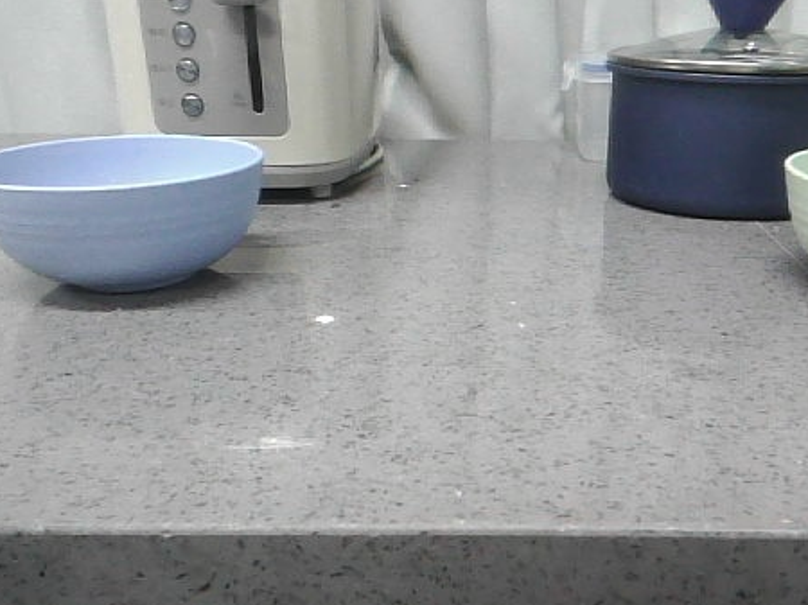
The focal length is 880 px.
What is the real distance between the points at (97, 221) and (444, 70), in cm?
53.8
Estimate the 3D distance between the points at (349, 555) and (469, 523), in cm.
3.5
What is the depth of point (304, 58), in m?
0.55
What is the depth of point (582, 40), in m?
0.81
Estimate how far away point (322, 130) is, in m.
0.57
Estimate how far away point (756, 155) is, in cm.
52.7
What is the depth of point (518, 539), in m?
0.24
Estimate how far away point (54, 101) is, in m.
0.82
